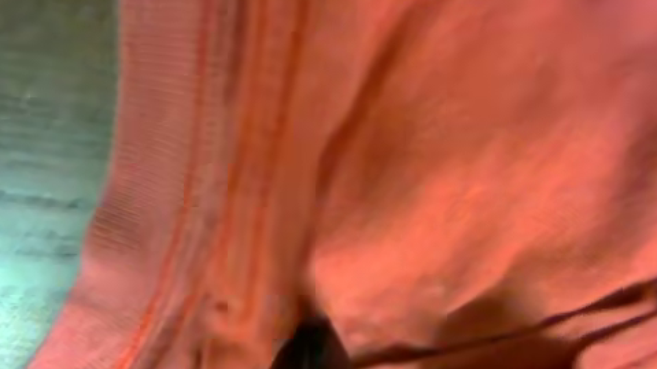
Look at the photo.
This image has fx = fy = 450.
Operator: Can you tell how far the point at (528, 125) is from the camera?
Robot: 88 millimetres
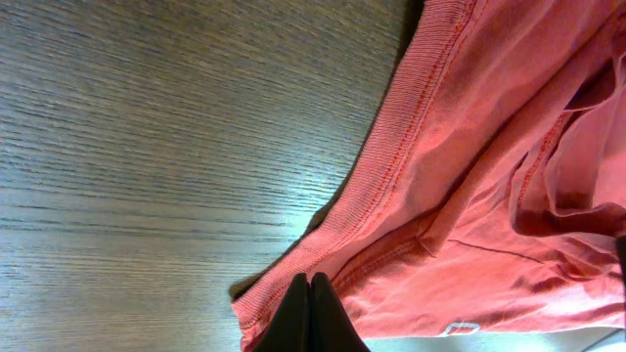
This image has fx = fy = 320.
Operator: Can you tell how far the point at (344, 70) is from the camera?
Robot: 121 millimetres
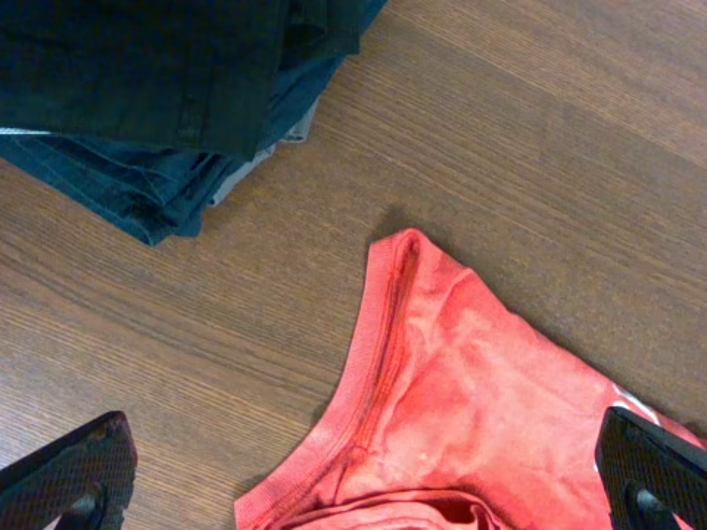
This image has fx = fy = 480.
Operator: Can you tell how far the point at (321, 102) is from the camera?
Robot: 326 millimetres
